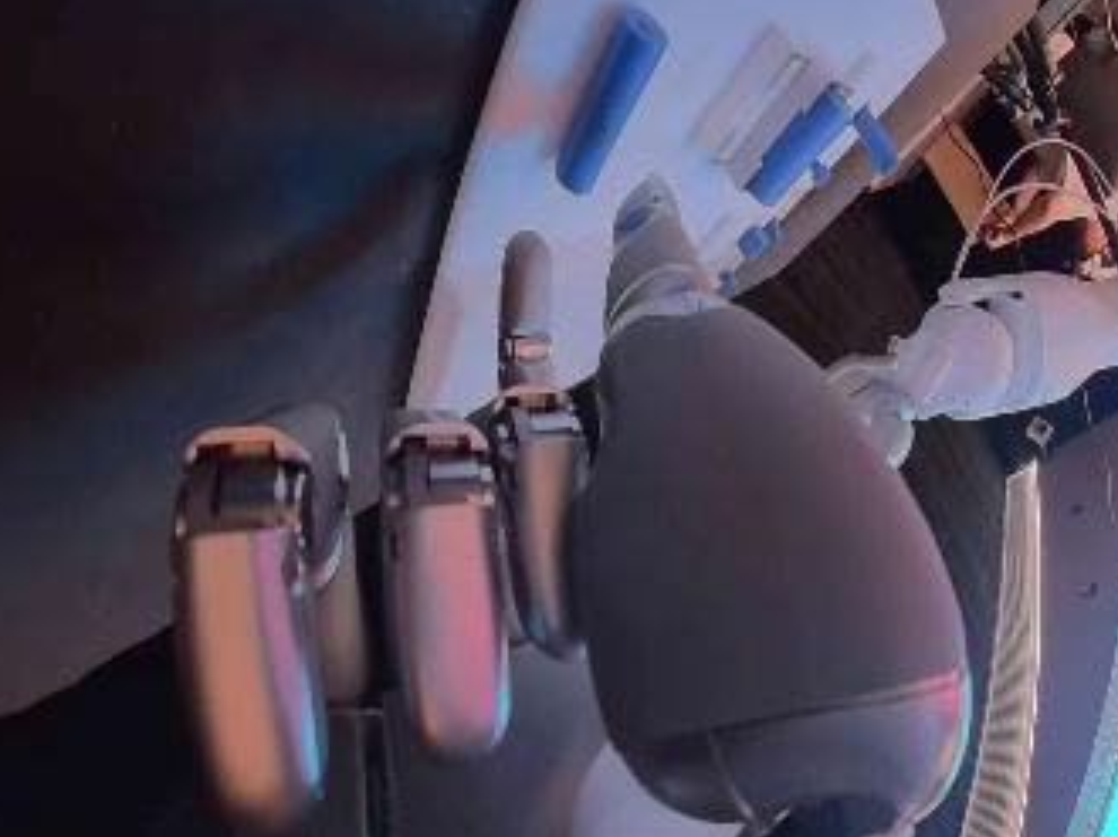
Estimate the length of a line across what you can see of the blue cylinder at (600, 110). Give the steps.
True size ≈ 4.9 cm
Edges: (562, 187), (649, 14)
Apparent size = sqrt((649 - 562)^2 + (187 - 14)^2) = 194 px
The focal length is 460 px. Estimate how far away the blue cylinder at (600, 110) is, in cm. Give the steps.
Depth = focal length * true size / apparent size = 460 * 4.9 / 194 = 11.6 cm
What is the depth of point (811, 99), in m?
0.181
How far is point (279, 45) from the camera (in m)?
0.065
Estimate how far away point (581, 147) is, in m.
0.126
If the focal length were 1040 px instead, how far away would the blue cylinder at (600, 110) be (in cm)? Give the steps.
Depth = focal length * true size / apparent size = 1040 * 4.9 / 194 = 26.3 cm
